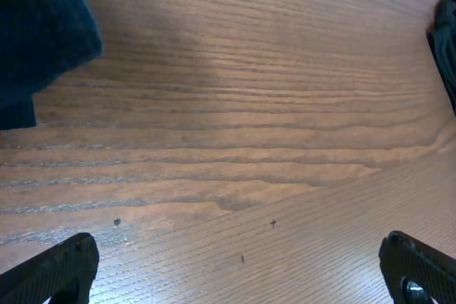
the black garment near (20, 35) forward offset from the gripper tips along the tool axis: 0.5 cm
pre-approach end effector alignment for the black garment near (20, 35): 5.2 cm left and 6.3 cm up
